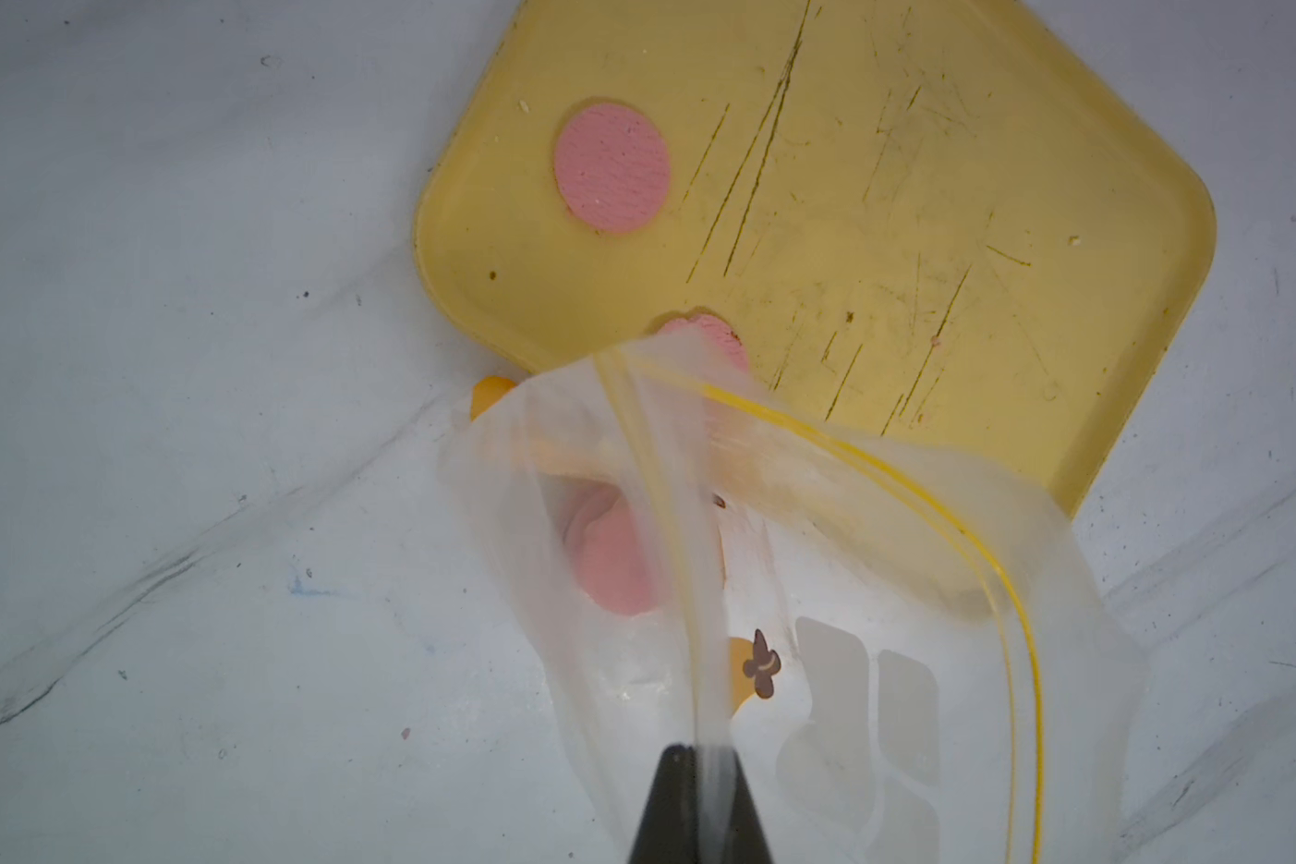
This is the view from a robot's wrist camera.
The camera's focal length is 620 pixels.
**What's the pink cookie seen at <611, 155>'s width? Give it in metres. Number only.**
0.043

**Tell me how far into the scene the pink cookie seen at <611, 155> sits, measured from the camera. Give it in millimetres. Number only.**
231

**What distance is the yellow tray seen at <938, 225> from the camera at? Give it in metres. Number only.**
0.268

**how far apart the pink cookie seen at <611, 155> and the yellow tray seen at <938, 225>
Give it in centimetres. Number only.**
14.2

